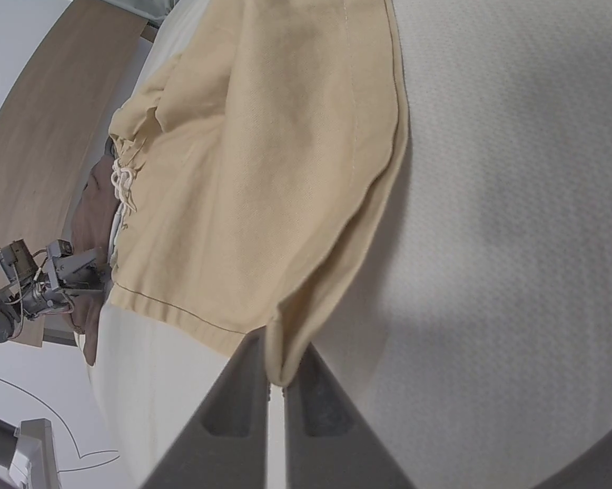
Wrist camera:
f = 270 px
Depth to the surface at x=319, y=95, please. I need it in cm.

10.1 cm

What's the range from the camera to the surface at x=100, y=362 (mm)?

368 mm

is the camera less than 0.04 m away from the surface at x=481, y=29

no

